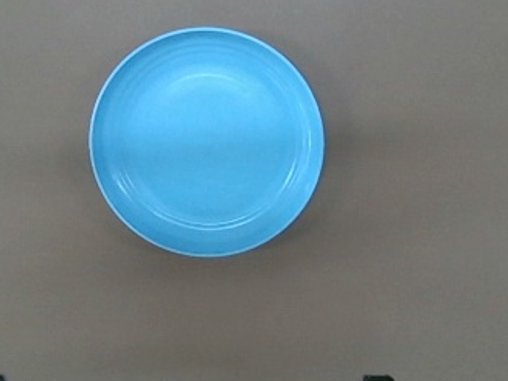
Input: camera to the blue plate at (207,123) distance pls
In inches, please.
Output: 20.4
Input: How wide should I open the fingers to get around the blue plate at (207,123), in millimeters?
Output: 196
